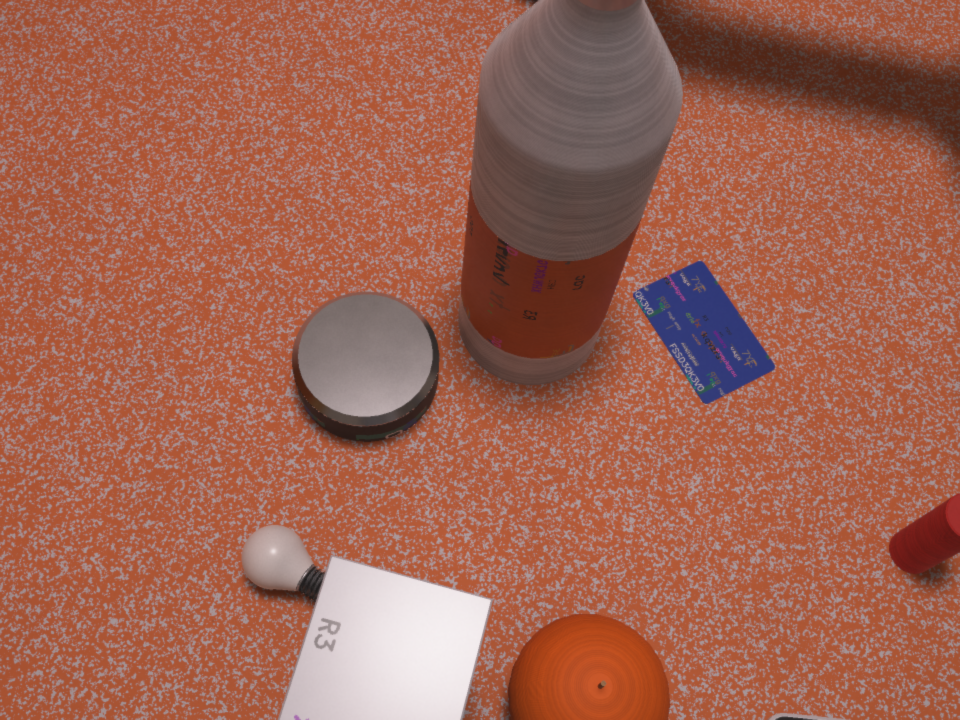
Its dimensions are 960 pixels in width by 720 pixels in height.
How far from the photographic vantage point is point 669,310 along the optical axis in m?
0.695

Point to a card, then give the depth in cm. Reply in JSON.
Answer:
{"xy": [703, 332], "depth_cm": 69.0}

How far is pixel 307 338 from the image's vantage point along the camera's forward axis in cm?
63.5

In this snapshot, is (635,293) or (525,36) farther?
(635,293)

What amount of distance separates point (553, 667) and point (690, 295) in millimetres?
271

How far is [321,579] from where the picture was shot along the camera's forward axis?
59.3 cm

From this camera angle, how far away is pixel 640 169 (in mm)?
471

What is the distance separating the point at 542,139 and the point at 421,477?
0.254m

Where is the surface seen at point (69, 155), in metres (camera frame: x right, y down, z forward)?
(-0.267, -0.133, 0.716)

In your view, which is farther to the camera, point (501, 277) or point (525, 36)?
point (501, 277)

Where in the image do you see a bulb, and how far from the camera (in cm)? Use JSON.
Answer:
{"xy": [280, 562], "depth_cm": 58.5}

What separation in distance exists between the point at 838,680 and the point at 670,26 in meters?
0.457

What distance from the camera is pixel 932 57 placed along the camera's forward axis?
79.1 centimetres

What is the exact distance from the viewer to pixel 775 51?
2.574ft

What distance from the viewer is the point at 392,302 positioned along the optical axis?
0.647 metres

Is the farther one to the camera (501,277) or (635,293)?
(635,293)

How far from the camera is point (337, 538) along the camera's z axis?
62.4 cm

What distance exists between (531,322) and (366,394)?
105mm

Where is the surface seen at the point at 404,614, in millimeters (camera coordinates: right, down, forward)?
(-29, 99, 428)
